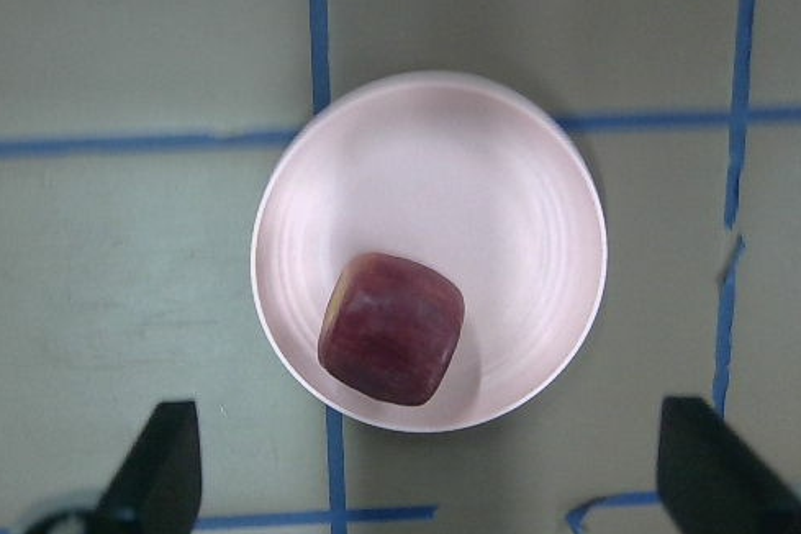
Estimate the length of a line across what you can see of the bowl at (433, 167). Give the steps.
Actual size ≈ 19.7 cm
Opposite edges: (251, 252), (606, 252)
Apparent size = 606 - 251 = 355 px
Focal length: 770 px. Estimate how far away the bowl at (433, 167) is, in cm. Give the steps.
Depth = focal length * actual size / apparent size = 770 * 19.7 / 355 = 42.7 cm
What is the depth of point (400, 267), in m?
0.392
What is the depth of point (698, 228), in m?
0.455
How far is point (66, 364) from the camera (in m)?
0.455
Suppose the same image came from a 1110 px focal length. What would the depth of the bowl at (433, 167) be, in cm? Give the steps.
Depth = focal length * actual size / apparent size = 1110 * 19.7 / 355 = 61.6 cm
